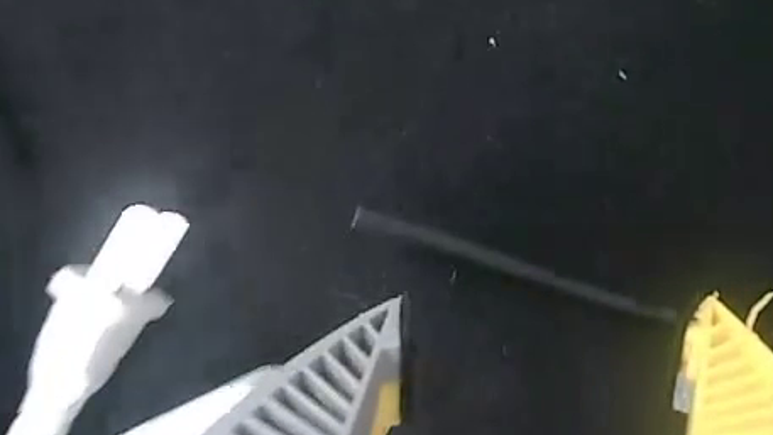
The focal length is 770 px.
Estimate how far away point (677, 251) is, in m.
0.163
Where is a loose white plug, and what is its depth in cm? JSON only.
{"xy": [85, 325], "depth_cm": 14.1}
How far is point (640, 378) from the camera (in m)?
0.161
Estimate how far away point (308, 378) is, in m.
0.105
